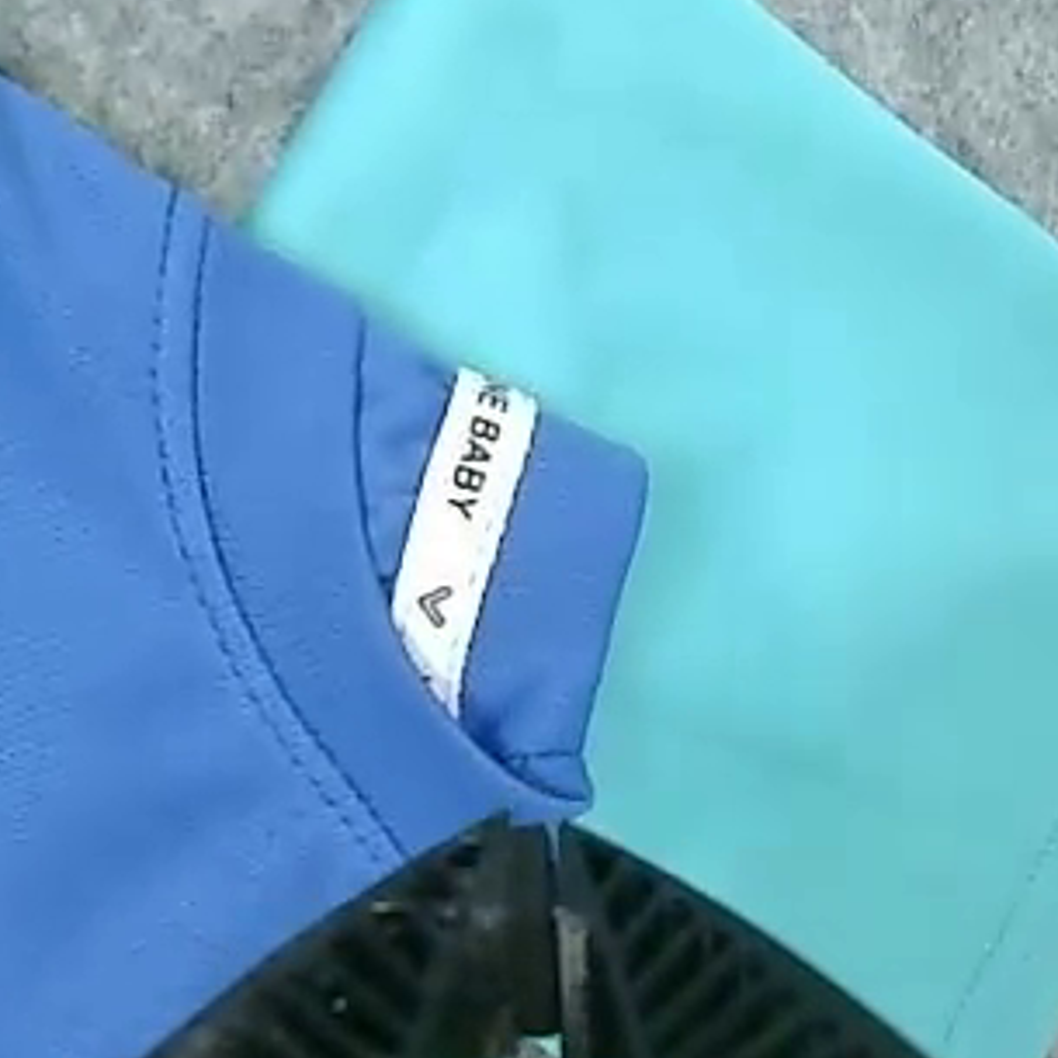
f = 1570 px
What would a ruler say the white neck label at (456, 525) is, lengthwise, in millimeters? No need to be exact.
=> 37
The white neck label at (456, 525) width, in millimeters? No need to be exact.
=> 11
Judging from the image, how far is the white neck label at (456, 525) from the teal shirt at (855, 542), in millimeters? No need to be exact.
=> 73
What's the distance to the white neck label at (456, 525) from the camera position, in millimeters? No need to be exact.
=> 187
